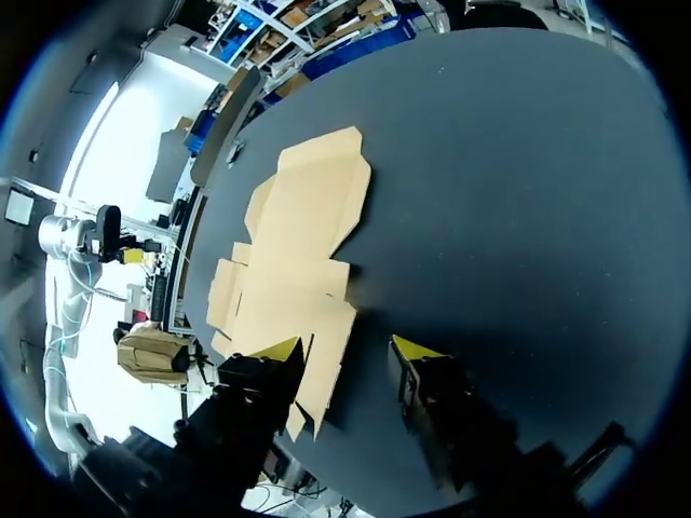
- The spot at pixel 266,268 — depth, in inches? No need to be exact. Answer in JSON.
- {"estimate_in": 13}
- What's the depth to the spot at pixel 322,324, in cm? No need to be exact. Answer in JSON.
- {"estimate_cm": 24}
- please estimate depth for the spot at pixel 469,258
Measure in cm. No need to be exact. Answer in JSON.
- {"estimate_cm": 16}
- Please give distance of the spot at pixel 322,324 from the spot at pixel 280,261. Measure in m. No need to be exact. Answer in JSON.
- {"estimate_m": 0.12}
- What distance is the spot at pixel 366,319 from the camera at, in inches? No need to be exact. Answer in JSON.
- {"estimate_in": 8}
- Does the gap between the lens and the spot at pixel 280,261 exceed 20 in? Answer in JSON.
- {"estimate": false}
